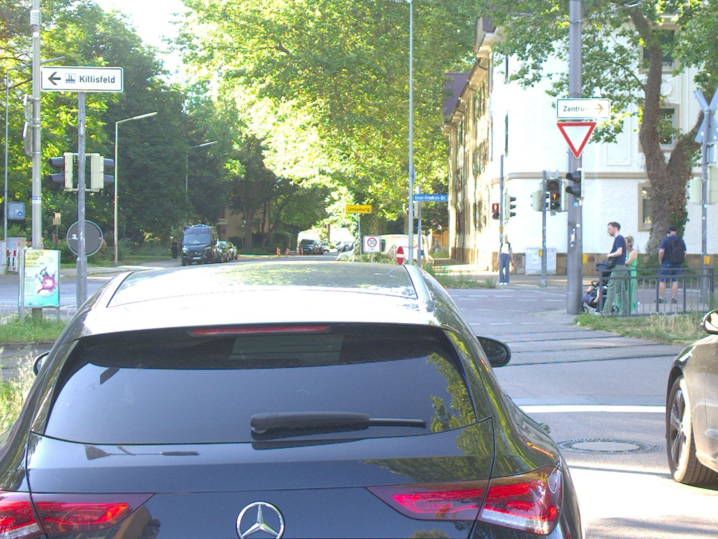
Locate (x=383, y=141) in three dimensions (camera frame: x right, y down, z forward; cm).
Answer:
(108, -547, 6606)

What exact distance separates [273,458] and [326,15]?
5936 cm

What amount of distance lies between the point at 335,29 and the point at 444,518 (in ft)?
193

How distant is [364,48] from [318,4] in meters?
3.06

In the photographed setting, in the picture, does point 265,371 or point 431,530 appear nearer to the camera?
point 431,530

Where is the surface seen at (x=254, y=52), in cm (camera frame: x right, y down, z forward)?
(-470, -965, 6879)

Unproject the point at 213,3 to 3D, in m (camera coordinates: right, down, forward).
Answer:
(-6.20, -11.30, 65.61)

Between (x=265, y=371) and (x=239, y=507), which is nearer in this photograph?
(x=239, y=507)

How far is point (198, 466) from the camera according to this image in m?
3.75

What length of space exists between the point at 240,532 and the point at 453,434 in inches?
23.8

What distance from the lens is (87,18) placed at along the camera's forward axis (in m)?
65.8

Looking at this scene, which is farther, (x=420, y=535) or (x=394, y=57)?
(x=394, y=57)

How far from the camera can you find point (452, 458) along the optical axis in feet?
12.6

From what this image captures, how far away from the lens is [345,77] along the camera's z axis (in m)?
64.9

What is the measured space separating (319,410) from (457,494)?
1.46 feet

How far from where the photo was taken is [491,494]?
3.74m

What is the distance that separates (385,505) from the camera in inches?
143

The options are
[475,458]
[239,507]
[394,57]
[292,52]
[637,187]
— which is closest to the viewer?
[239,507]

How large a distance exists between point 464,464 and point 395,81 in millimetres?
61026

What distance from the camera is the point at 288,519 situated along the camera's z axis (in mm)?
3545

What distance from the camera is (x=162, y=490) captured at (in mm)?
3669

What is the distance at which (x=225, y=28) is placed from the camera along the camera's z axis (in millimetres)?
69779

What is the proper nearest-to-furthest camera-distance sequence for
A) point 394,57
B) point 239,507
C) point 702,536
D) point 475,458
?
point 239,507 → point 475,458 → point 702,536 → point 394,57
